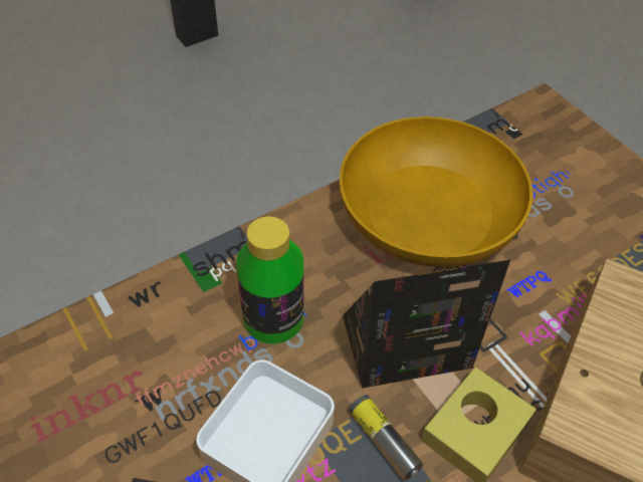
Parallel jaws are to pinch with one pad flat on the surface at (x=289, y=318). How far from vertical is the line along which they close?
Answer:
Roughly 90 degrees
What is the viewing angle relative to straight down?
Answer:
Roughly 39 degrees
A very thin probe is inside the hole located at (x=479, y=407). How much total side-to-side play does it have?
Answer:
Roughly 0.03 m
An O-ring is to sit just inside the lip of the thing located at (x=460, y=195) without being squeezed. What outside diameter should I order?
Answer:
Roughly 0.16 m
